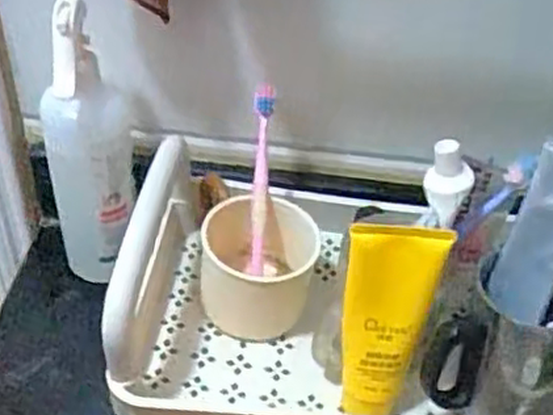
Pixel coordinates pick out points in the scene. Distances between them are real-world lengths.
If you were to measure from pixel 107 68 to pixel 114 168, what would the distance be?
0.089 metres

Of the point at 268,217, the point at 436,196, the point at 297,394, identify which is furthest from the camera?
the point at 268,217

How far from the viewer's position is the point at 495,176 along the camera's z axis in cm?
53.0

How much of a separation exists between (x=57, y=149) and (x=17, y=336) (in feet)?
0.516

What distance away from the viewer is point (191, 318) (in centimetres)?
59.8

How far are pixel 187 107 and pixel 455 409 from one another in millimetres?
312

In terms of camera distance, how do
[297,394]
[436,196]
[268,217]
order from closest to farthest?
[436,196] < [297,394] < [268,217]

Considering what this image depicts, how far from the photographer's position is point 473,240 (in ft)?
1.867

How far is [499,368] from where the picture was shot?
502 millimetres

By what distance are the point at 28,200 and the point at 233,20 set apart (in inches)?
10.26

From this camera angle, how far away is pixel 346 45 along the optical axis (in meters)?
0.628

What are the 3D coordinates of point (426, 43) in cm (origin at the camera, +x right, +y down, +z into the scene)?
(11.4, -12.4, 62.0)

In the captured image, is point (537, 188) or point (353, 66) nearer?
point (537, 188)

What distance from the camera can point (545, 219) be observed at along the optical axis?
0.504 meters

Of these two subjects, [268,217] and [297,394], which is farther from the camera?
[268,217]

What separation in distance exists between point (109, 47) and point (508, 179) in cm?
30.6

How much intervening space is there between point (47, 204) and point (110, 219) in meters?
0.121

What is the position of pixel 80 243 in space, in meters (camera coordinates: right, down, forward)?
(-0.157, 0.029, 0.633)

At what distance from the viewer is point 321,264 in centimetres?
64.3

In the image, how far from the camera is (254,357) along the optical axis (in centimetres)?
57.6

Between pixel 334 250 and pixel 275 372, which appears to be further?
pixel 334 250

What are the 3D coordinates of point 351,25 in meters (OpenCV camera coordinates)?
(0.056, -0.137, 0.612)

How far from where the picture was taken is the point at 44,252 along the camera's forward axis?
28.86 inches
